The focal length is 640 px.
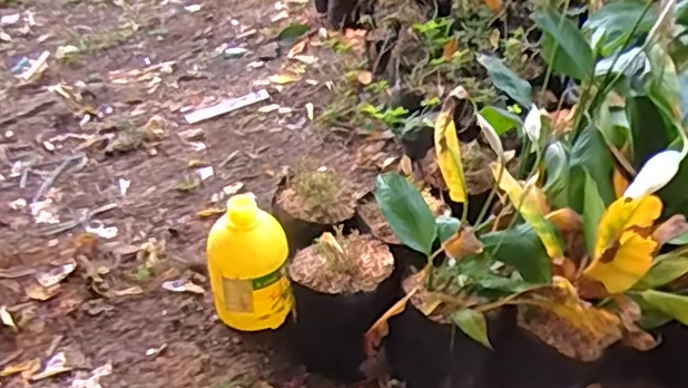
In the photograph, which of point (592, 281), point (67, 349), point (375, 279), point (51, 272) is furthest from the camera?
point (51, 272)

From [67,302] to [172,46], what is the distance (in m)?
1.054

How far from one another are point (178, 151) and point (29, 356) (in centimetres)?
58.9

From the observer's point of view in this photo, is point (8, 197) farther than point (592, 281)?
Yes

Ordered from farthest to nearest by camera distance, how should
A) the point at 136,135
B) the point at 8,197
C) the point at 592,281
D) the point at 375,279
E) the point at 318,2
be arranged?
the point at 318,2, the point at 136,135, the point at 8,197, the point at 375,279, the point at 592,281

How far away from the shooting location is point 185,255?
1.228 metres

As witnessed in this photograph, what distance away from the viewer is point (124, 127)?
161.7 cm

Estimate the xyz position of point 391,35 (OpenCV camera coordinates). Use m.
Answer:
(0.114, -0.381, 1.543)

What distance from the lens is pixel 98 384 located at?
38.90 inches

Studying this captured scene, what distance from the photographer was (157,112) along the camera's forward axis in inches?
65.16

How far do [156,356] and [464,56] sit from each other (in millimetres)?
852

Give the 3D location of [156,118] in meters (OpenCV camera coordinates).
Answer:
(-0.478, -0.191, 1.636)

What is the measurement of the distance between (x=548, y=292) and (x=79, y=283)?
82.6 cm

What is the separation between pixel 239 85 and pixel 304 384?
3.159 ft

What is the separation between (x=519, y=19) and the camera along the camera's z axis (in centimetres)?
150.4

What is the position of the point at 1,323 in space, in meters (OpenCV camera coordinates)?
(-0.601, 0.228, 1.127)

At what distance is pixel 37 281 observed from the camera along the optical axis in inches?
46.48

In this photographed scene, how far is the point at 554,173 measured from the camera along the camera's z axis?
95.2 centimetres

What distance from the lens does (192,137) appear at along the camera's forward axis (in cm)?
155.6

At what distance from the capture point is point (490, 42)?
1445 millimetres

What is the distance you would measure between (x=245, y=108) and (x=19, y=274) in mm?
654

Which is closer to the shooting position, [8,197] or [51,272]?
[51,272]

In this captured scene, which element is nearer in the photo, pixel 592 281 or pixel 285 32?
pixel 592 281
